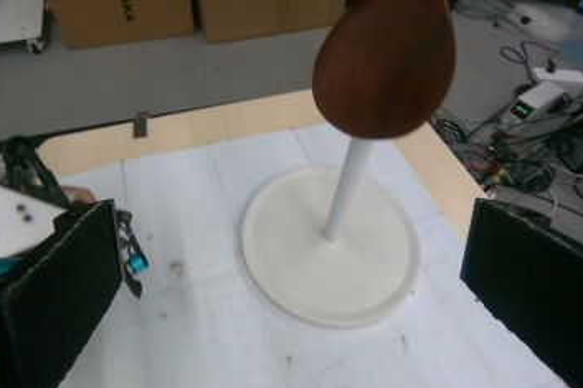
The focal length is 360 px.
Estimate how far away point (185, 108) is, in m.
1.479
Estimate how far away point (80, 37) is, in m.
1.651
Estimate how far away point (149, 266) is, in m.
0.405
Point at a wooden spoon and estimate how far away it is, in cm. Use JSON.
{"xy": [385, 61], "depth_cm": 20.3}
